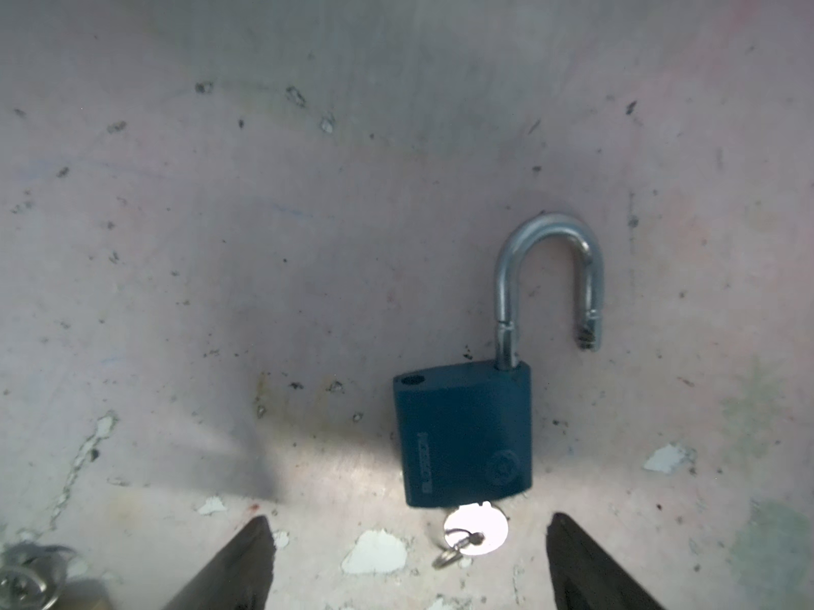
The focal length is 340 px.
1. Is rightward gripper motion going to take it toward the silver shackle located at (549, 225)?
Yep
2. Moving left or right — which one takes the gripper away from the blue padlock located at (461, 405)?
Left
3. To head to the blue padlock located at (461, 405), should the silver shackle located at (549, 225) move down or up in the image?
Down
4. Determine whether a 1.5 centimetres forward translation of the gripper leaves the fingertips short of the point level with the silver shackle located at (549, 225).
Yep
